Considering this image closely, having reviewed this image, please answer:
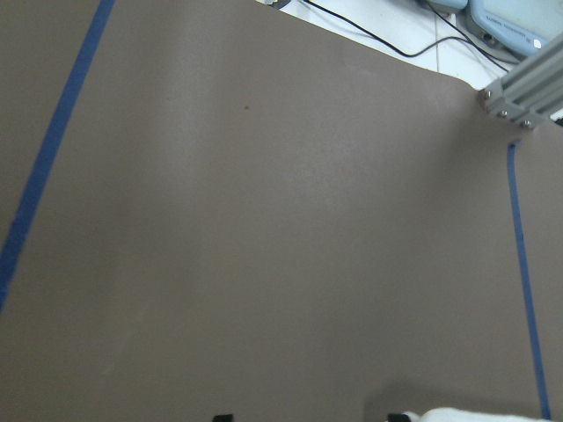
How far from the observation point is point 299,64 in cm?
36.0

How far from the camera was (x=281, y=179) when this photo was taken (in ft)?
1.03

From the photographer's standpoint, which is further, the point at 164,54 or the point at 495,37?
the point at 495,37

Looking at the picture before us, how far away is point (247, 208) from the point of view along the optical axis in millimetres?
294

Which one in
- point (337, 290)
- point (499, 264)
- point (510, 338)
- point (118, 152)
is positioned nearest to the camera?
point (118, 152)

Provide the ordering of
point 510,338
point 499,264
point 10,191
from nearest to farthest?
point 10,191, point 510,338, point 499,264

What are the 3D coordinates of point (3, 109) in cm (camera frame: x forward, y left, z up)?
(25.7, 17.6, 6.6)

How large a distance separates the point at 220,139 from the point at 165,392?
0.574 feet

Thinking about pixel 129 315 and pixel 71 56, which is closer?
pixel 129 315

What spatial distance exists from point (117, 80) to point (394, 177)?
0.23 metres

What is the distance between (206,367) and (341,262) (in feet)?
0.40

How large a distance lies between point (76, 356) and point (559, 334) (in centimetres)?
38.3

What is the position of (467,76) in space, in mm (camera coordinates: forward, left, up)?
(618, -281, 208)

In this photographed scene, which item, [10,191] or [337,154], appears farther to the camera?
[337,154]

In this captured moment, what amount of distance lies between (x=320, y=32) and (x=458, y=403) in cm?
33.5

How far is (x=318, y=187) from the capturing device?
1.057ft

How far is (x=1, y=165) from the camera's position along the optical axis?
0.24 metres

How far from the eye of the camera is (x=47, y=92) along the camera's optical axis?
271 millimetres

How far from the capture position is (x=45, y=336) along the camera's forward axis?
0.733ft

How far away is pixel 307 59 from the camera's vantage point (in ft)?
1.20

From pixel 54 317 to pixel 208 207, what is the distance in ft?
0.37

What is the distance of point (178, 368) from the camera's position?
0.793ft

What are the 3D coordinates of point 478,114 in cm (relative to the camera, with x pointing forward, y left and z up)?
(42.5, -20.4, 10.3)
